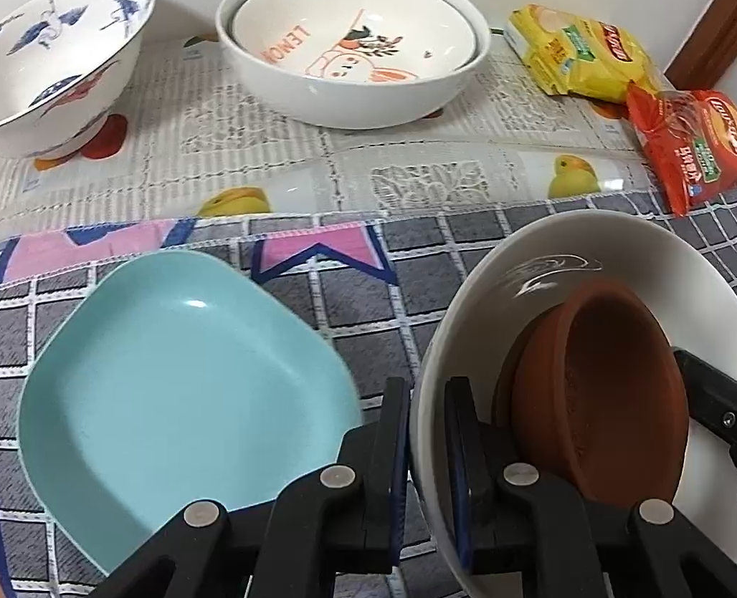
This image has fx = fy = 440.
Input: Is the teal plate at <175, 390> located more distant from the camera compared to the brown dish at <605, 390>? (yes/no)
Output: Yes
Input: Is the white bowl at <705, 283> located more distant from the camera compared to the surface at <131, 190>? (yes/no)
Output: No
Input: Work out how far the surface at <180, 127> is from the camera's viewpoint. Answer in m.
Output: Approximately 0.28 m
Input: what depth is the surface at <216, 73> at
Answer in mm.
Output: Approximately 313 mm
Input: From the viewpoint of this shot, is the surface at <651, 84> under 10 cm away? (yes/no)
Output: No
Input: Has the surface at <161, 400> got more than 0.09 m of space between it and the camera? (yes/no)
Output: Yes
